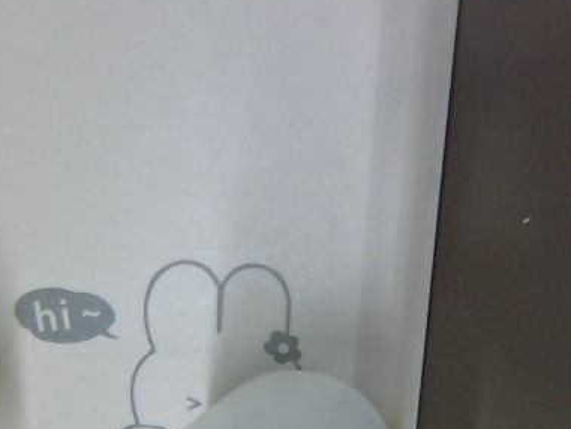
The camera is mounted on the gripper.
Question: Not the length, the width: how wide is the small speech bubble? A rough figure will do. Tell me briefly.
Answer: The small speech bubble: about 15 millimeters.

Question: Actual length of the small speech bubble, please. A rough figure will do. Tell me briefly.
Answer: About 28 millimeters.

